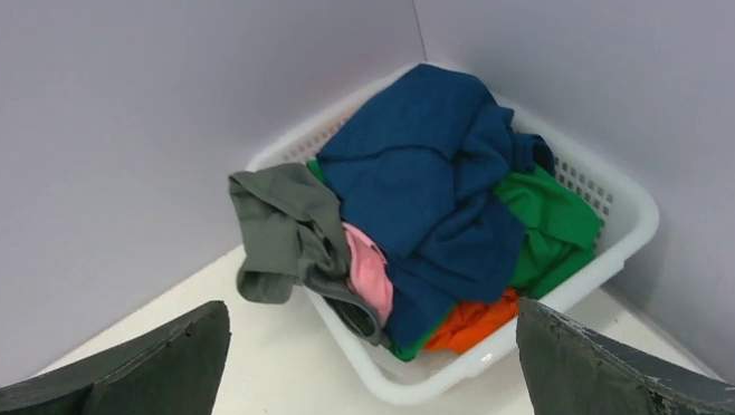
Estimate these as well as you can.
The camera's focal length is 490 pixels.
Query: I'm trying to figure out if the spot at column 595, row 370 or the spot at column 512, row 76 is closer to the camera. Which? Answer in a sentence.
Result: The spot at column 595, row 370 is closest.
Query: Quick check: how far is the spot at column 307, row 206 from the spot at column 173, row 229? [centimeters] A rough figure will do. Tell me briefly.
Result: Looks like 21 cm.
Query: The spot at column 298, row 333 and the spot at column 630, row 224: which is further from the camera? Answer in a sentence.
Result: The spot at column 298, row 333 is more distant.
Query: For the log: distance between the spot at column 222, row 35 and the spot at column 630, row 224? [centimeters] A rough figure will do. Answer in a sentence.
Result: I'd say 40 cm.
